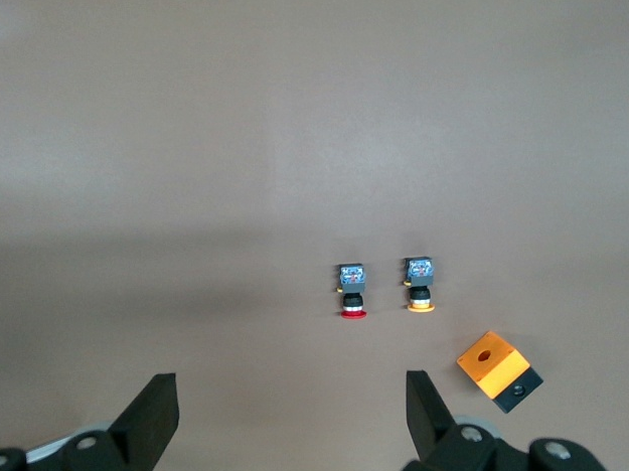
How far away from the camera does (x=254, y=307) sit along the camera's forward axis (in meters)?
0.575

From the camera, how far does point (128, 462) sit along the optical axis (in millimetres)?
113

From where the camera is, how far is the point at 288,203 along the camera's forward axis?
0.559 m

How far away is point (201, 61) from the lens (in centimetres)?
53.3

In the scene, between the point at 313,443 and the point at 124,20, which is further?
the point at 313,443

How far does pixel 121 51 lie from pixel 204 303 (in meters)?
0.367

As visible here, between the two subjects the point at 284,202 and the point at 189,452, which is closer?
the point at 284,202

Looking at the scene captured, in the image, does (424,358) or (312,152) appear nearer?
(312,152)

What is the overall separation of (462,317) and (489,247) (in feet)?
0.373

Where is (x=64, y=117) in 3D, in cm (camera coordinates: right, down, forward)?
(-34.5, -16.4, 53.6)

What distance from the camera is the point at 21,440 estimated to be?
0.586m

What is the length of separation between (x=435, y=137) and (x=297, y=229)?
0.237 meters

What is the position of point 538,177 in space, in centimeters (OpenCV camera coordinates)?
(32.8, -8.5, 56.4)

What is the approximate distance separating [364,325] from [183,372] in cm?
28.1

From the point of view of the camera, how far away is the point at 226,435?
1.957 ft

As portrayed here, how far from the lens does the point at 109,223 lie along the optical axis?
0.555 metres

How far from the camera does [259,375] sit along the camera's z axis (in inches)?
23.10

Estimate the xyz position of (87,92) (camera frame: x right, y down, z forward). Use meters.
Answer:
(-0.312, -0.197, 0.533)

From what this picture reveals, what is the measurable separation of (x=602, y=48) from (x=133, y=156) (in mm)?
679

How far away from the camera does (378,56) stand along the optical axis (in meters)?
0.538

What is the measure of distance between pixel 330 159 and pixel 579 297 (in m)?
0.434
